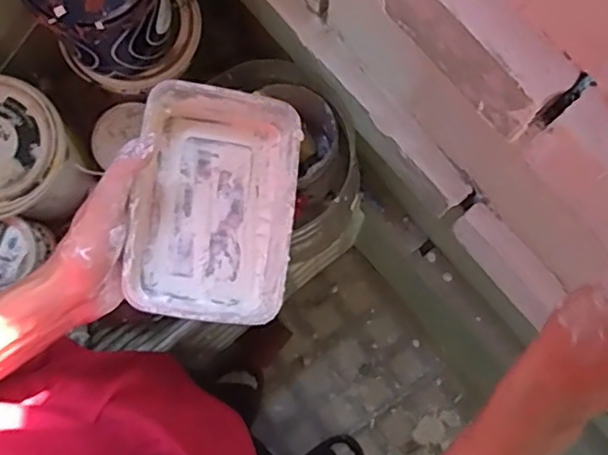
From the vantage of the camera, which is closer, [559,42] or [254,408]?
[559,42]

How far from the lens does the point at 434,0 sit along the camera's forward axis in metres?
0.46

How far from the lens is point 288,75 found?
0.82 meters

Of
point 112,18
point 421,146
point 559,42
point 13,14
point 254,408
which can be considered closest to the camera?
point 559,42

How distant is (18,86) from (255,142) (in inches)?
18.13

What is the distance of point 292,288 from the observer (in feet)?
4.72

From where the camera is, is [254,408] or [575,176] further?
[254,408]

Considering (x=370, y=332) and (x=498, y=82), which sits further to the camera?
(x=370, y=332)

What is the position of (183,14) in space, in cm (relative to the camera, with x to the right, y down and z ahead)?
(-15.9, -28.1, 80.8)

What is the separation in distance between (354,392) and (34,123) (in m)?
0.94

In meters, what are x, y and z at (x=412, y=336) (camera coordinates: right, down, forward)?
(0.254, 0.254, 1.432)

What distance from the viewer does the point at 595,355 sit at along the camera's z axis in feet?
0.99

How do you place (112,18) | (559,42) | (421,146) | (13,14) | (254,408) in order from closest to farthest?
(559,42)
(112,18)
(421,146)
(13,14)
(254,408)

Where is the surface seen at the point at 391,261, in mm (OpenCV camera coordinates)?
(206, 80, 1445)

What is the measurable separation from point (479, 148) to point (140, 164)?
0.41 m

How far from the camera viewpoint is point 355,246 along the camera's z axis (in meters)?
1.47

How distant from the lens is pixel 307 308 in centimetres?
145.7

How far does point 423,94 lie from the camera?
707 millimetres

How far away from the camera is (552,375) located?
0.32 m

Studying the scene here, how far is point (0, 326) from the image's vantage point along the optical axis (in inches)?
15.44

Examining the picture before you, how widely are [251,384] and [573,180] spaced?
1054 millimetres

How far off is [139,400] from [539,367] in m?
0.29

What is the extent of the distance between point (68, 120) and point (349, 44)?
21.14 inches
